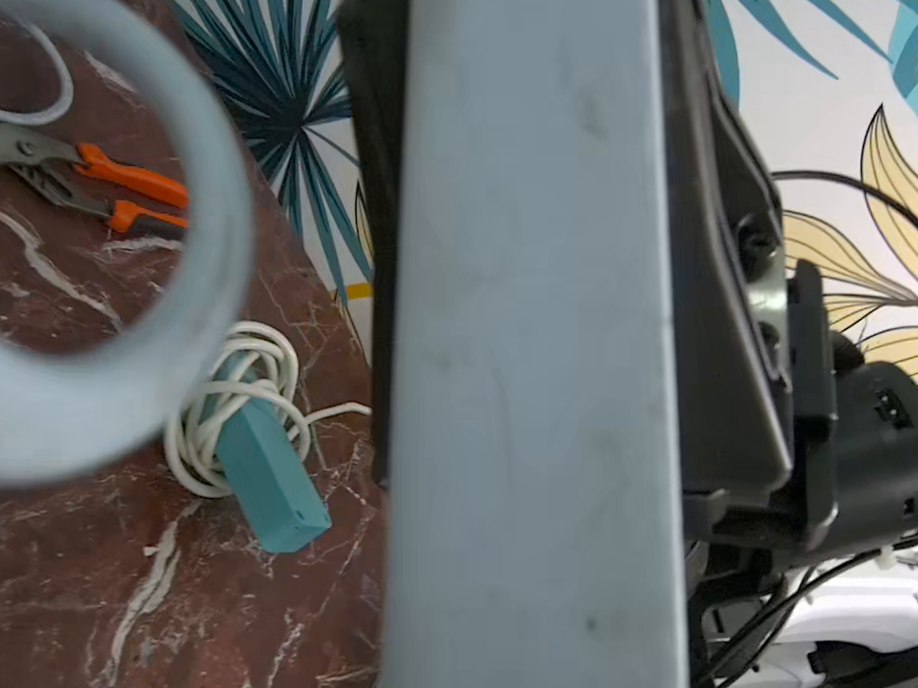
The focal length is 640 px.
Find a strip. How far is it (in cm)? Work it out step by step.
Pixel: (532, 414)
Edges: (395, 389), (675, 389)
Size in pixels = 675 − 395 = 280 px
Actual size ≈ 2.6 cm
Distance = focal length × actual size ÷ size in pixels = 640 × 2.6 ÷ 280 = 5.9 cm
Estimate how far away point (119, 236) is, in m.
0.48
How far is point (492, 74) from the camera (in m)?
0.06
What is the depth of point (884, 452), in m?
0.19
